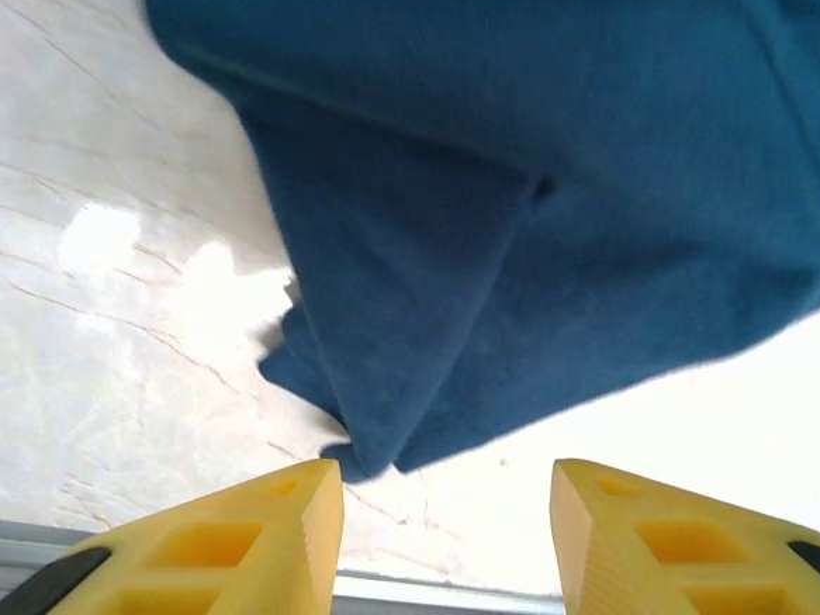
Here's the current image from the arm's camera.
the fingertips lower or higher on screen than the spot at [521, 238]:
lower
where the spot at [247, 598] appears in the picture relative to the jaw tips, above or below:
below
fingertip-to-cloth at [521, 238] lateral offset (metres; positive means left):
-0.019
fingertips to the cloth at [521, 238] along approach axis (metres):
0.060
